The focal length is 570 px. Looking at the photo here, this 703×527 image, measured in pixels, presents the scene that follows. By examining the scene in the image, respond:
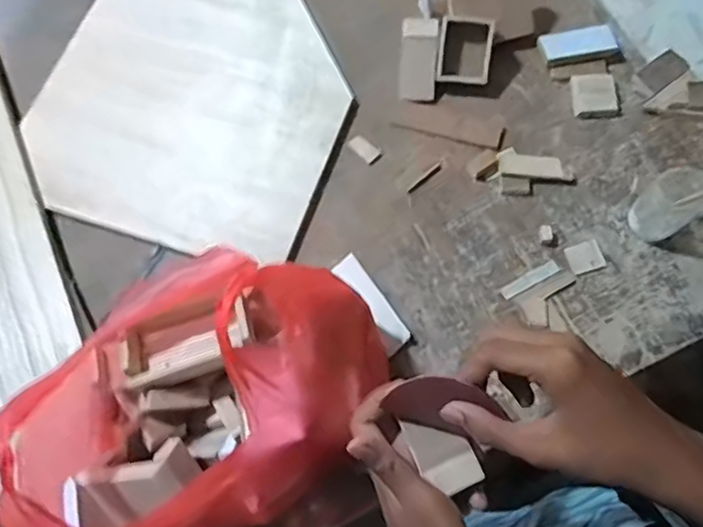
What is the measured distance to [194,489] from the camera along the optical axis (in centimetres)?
51.0

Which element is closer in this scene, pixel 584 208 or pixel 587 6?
pixel 584 208

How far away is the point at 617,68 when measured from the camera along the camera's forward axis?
82.4 centimetres

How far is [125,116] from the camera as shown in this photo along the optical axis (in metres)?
0.85

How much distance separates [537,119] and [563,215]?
153 mm

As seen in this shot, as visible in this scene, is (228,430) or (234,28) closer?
(228,430)

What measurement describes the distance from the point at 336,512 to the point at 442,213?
0.41 meters

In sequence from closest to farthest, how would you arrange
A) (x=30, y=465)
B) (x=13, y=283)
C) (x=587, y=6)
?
1. (x=30, y=465)
2. (x=13, y=283)
3. (x=587, y=6)

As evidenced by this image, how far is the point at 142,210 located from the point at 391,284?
35.7 centimetres

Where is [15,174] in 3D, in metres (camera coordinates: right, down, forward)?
(-0.463, -0.122, 0.820)

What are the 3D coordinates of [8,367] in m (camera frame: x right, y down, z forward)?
(-0.424, 0.130, 0.728)

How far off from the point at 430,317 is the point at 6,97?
0.68 m

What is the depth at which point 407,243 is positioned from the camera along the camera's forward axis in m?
0.77

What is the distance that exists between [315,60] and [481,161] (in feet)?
0.95

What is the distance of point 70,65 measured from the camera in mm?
877

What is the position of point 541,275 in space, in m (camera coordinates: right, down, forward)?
(0.251, 0.016, 0.736)

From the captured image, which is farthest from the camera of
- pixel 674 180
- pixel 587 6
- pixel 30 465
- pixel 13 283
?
pixel 587 6

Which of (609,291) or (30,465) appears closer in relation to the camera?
(30,465)

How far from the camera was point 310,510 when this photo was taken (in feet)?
2.22

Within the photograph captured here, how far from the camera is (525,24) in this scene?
0.84m

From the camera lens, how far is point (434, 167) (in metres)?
0.81

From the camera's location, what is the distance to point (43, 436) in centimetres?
58.1

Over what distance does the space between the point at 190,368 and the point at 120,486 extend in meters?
0.12
